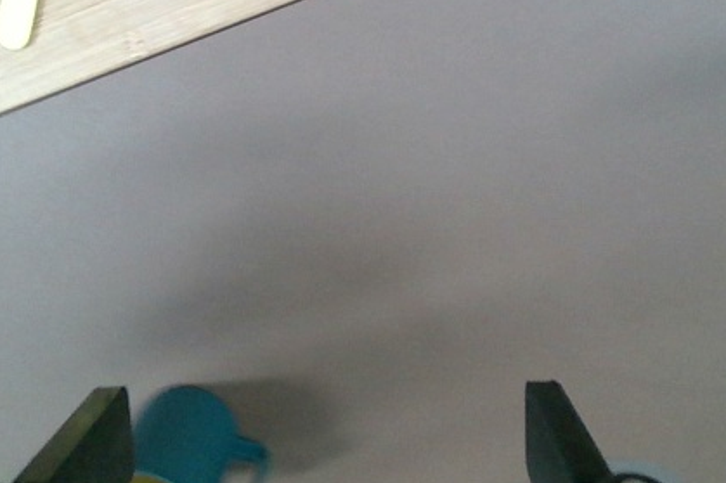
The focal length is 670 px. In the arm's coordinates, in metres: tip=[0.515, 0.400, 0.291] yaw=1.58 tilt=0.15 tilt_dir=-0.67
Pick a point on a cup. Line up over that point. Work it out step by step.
Cup: pixel (187, 437)
Going straight down, the gripper lands at: (395, 133)
Gap right in the image ≈ -0.139 m
Gap up in the image ≈ -0.199 m
Image right, in the arm's axes = (cos(yaw), sin(yaw)) = (cos(1.58), sin(1.58)) = (-0.009, 1.000)
Image up, in the arm's axes = (-sin(yaw), cos(yaw)) = (-1.000, -0.009)
Move = gap right × image right + gap up × image up = -0.139 × (-0.009, 1.000) + (-0.199) × (-1.000, -0.009) = (0.200, -0.137) m
Goal = tip + move = (0.515, 0.400) + (0.200, -0.137) = (0.715, 0.263) m
Length of the move = √(0.200² + (-0.137)²) = 0.242 m
Lined up before moving (within 0.02 m)? 0.242 ≥ 0.02, so no
